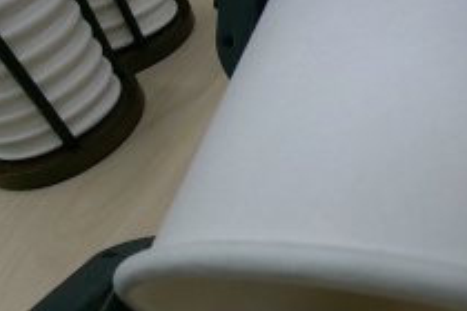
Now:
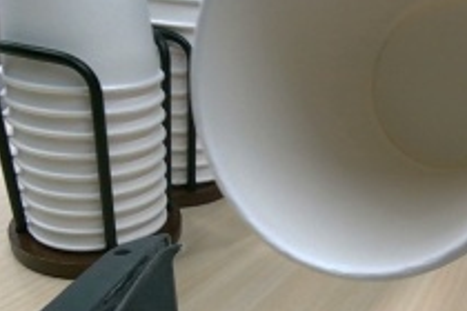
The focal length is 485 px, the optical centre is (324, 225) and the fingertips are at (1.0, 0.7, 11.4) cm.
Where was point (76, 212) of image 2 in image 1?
[12, 115]
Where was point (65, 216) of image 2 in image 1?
[7, 124]
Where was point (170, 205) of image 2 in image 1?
[120, 74]
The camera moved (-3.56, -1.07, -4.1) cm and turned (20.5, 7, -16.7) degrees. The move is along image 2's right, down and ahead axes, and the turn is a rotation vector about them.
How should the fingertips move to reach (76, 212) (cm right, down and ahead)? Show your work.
In image 1: (12, 115)
Lens distortion: small
With the camera's turn undone = (12, 115) rotated by (-20.5, -7, 16.7) degrees = (-37, 190)
Disparity in x = -37 − 76 = -113 px
Pixels from centre = -37 − 324 = -361 px
Depth = (focal length × move right − pixels from centre × move ahead) / disparity = (485 × (-3.56) − (-361) × (-4.1)) / (-113) = (-1726.6 − 1480.1) / (-113) = -3206.7 / (-113) = 28.4 cm
Right of the camera = (x − centre x) × depth / focal length = (76 − 324) × 28.4 / 485 = -14.5 cm
Down from the camera = (y − centre y) × depth / focal length = (212 − 225) × 28.4 / 485 = -0.8 cm
From the fingertips = (right, down, depth) − fingertips = (-14.5, -0.8, 28.4) − (1.0, 0.7, 11.4) = (-15.5, -1.5, 17.0) cm
Between the fingers? no
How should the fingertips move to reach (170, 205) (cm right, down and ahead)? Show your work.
In image 1: (120, 74)
Lens distortion: small
With the camera's turn undone = (120, 74) rotated by (-20.5, -7, 16.7) degrees = (91, 187)
Disparity in x = 91 − 170 = -79 px
Pixels from centre = 91 − 324 = -233 px
Depth = (focal length × move right − pixels from centre × move ahead) / disparity = (485 × (-3.56) − (-233) × (-4.1)) / (-79) = (-1726.6 − 955.3) / (-79) = -2681.9 / (-79) = 33.9 cm
Right of the camera = (x − centre x) × depth / focal length = (170 − 324) × 33.9 / 485 = -10.8 cm
Down from the camera = (y − centre y) × depth / focal length = (205 − 225) × 33.9 / 485 = -1.4 cm
From the fingertips = (right, down, depth) − fingertips = (-10.8, -1.4, 33.9) − (1.0, 0.7, 11.4) = (-11.8, -2.1, 22.5) cm
Between the fingers? no
